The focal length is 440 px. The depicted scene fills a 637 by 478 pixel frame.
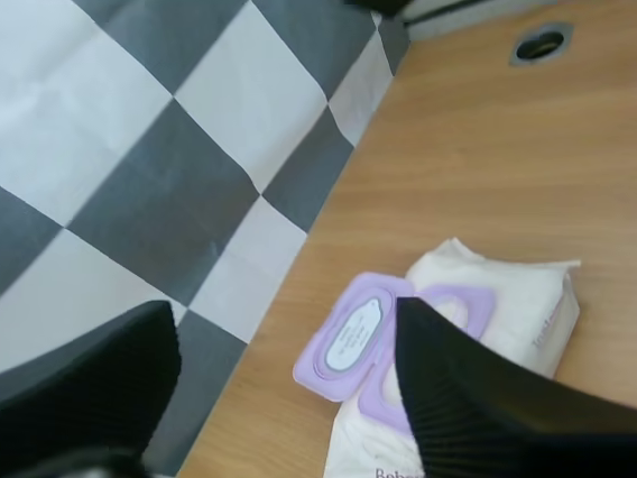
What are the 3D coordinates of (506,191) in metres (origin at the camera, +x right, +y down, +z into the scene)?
(0.195, -0.050, 0.445)

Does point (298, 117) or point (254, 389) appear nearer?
point (254, 389)

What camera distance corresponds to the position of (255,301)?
1.727ft

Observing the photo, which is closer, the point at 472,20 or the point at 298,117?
the point at 298,117

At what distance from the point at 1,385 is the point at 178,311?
40.6 centimetres

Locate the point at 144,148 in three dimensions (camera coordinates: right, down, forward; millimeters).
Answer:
(-165, -85, 415)

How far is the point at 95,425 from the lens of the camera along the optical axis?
0.291 feet

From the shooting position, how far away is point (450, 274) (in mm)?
347

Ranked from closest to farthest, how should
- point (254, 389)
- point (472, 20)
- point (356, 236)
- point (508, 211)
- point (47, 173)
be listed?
point (47, 173)
point (508, 211)
point (254, 389)
point (356, 236)
point (472, 20)

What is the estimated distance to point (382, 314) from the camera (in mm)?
352

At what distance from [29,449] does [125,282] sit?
14.64 inches

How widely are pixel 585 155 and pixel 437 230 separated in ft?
0.523

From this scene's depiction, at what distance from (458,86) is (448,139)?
11.3 cm

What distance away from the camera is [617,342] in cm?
29.8

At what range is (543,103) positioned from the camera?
0.494 meters

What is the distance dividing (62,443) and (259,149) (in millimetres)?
461

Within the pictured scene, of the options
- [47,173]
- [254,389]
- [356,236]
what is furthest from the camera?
[356,236]

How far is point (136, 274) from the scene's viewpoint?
42.7cm

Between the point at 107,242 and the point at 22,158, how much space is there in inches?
3.70

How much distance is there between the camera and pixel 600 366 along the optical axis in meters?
0.296

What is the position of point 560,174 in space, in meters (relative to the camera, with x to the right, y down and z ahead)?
(0.237, -0.063, 0.418)

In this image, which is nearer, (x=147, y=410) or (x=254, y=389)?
(x=147, y=410)

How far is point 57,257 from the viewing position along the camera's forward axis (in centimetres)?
37.1
